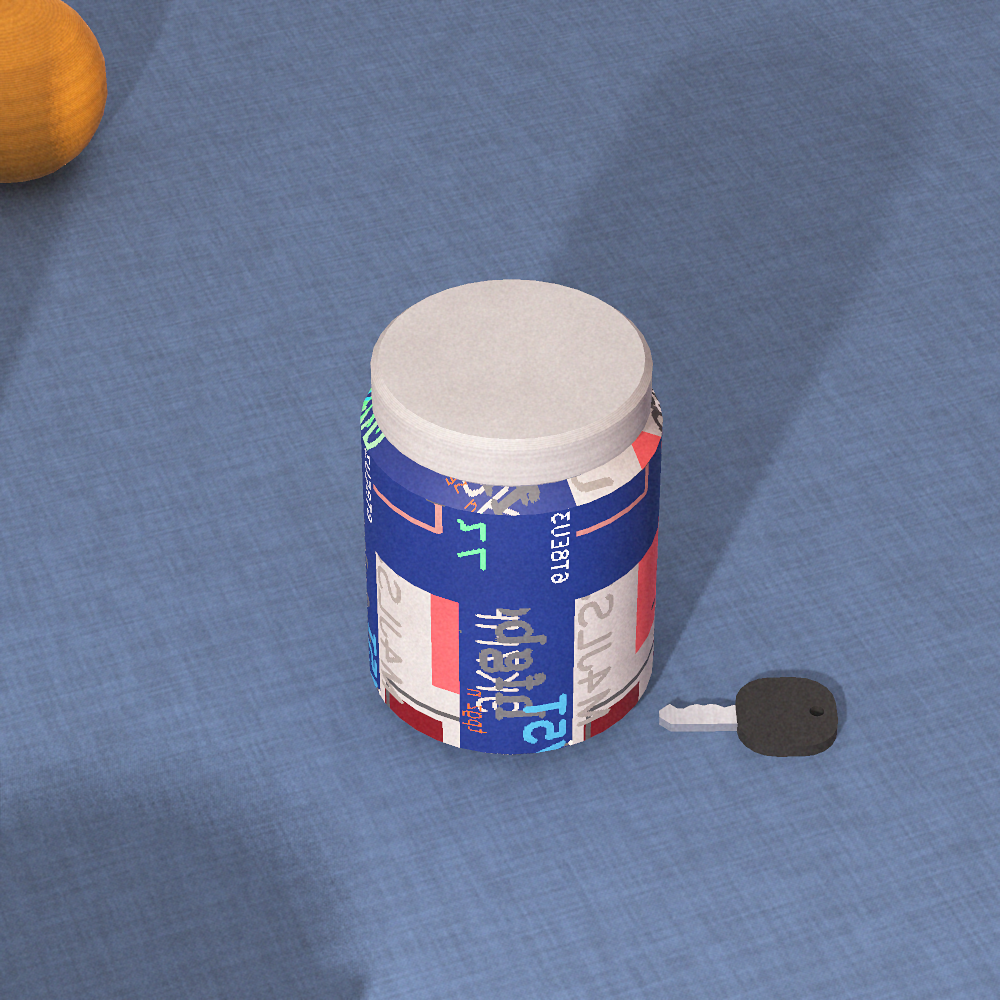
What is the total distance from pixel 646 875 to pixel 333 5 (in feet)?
1.47

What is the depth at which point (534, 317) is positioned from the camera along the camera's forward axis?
81.0cm

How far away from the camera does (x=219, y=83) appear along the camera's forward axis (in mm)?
1101

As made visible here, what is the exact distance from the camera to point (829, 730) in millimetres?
841

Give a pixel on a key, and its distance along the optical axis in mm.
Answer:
(767,717), 845 mm

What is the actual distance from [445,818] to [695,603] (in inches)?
4.33

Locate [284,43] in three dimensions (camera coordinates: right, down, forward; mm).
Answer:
(-77, -163, 1122)

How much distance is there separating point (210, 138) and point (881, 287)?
0.24 m

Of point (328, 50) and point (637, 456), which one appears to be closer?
point (637, 456)

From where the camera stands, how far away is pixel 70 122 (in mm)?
1025

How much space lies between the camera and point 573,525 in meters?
0.79

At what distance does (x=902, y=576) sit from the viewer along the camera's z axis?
0.90 m

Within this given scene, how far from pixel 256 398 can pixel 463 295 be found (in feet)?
0.52

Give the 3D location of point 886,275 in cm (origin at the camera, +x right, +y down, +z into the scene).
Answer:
(12.4, -7.2, 101.1)

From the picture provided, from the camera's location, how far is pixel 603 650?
2.687 ft

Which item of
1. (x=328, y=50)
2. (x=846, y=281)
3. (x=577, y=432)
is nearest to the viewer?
(x=577, y=432)

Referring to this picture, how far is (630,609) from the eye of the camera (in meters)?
0.82

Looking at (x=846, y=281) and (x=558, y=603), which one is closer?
(x=558, y=603)
